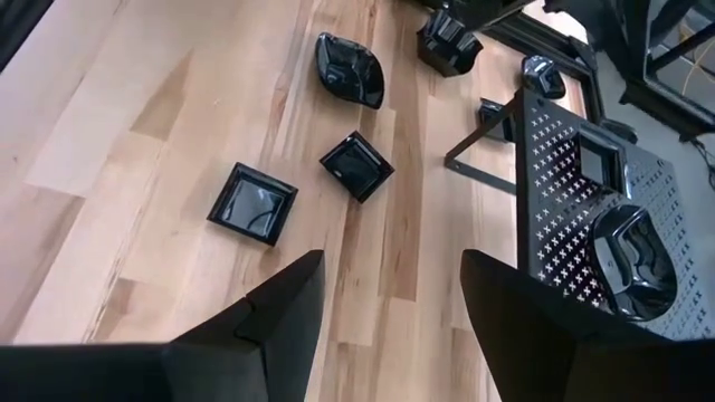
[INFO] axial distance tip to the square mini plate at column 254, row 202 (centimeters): 21.4
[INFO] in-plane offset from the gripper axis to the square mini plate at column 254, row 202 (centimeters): left 11.2, then down 6.2
